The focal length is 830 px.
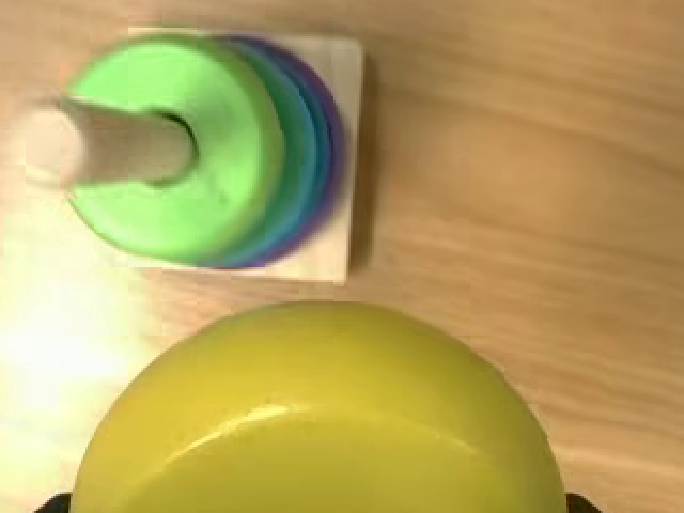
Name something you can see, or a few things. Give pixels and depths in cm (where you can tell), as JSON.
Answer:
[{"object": "peg", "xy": [131, 146], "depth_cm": 14.4}, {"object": "yellow ring", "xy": [315, 458]}]

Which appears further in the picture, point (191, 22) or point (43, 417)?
point (43, 417)

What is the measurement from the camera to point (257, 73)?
20.5 centimetres

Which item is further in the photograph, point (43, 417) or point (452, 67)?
point (43, 417)

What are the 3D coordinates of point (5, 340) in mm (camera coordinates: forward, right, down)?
(319, -131, 33)

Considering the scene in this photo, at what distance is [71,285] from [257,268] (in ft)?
0.261

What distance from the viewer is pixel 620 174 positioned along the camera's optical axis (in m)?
0.303

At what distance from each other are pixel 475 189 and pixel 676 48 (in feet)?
0.284

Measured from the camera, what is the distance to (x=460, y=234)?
1.009 feet

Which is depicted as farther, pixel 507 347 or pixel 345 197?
pixel 507 347

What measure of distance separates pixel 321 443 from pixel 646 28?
0.880ft

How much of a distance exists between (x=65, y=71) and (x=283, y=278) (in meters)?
0.112

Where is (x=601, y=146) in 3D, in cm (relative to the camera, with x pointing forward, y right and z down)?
(30.2, 9.4, -4.0)

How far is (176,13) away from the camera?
0.300 m

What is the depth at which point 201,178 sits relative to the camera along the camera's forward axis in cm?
18.8

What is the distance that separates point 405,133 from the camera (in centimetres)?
30.3

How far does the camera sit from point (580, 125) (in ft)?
0.987

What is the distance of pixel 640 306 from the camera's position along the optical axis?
309mm
